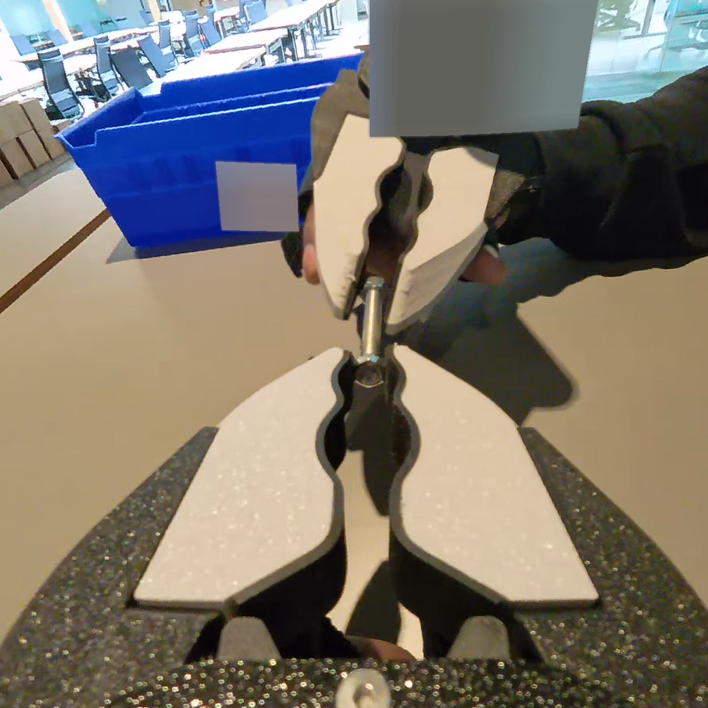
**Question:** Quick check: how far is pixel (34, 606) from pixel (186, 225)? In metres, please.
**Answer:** Straight-line distance, pixel (34, 606) to pixel (186, 225): 0.429 m.

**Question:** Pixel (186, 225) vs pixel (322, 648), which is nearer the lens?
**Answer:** Depth-wise, of pixel (186, 225) and pixel (322, 648), the nearer is pixel (322, 648).

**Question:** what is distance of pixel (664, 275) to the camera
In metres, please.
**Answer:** Along the camera's viewing axis, pixel (664, 275) is 0.310 m out.

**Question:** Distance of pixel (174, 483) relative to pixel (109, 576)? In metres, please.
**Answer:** The segment joining pixel (109, 576) and pixel (174, 483) has a length of 0.019 m.

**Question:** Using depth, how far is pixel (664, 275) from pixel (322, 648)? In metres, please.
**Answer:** Pixel (664, 275) and pixel (322, 648) are 0.317 m apart.

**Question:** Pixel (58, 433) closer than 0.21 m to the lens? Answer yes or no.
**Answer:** no

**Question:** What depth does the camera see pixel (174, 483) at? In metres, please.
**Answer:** In this image, the depth of pixel (174, 483) is roughly 0.082 m.

